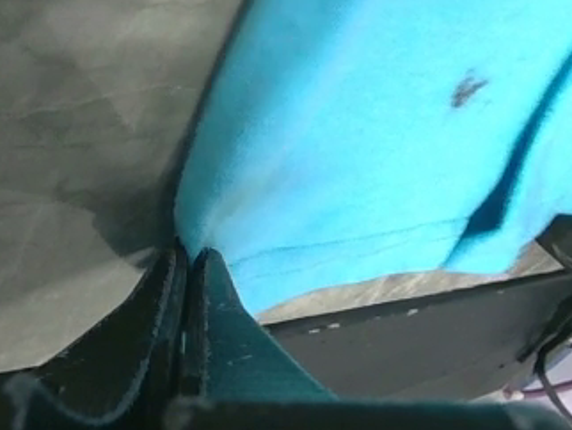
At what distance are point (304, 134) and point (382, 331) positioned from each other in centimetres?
16.2

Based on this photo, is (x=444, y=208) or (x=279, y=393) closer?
(x=279, y=393)

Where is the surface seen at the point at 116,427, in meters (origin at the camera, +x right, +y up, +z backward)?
(-0.012, -0.015, -0.050)

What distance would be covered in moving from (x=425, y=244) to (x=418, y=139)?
54mm

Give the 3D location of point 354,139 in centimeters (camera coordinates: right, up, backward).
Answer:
(1.5, 1.7, -16.0)

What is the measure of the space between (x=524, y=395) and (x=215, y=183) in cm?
53.5

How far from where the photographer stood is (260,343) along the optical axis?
93 mm

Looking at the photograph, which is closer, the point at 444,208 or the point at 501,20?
the point at 501,20

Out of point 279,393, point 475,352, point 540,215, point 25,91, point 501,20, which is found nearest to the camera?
point 279,393

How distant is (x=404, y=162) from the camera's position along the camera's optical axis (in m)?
0.181

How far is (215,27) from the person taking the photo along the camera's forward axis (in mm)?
118

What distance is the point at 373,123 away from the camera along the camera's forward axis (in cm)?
16.1

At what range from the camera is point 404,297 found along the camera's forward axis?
10.97 inches

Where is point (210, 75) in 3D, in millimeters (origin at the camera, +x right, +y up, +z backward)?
(-14, 26, -126)

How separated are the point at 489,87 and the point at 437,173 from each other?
2.8cm

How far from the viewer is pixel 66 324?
157 millimetres

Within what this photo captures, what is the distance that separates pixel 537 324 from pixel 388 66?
352mm

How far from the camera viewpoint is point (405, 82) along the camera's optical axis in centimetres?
15.7

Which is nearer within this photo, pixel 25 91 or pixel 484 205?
pixel 25 91

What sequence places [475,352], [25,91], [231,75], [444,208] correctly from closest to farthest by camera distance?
[25,91] → [231,75] → [444,208] → [475,352]

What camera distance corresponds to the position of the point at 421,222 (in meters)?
0.212

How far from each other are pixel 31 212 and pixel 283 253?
0.231 feet

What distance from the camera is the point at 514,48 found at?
0.174 meters
